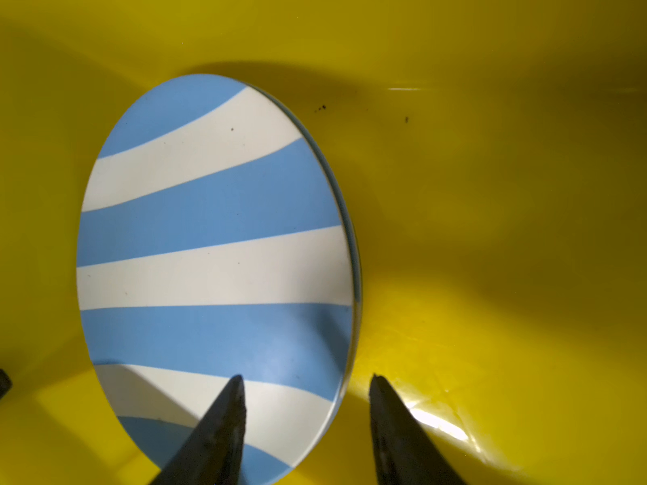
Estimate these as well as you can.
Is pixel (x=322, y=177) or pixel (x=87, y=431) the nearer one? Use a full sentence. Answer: Of pixel (x=322, y=177) and pixel (x=87, y=431), the camera is closer to pixel (x=322, y=177).
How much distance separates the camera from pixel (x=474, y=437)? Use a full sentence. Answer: As far as I can tell, pixel (x=474, y=437) is 133 mm from the camera.
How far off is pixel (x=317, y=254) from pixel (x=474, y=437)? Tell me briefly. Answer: The estimated distance from pixel (x=317, y=254) to pixel (x=474, y=437) is 111 mm.
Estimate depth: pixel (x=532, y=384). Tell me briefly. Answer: Pixel (x=532, y=384) appears at a camera distance of 124 mm.
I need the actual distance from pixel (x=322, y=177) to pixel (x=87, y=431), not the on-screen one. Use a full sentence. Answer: Measured in 3D, the distance from pixel (x=322, y=177) to pixel (x=87, y=431) is 219 mm.
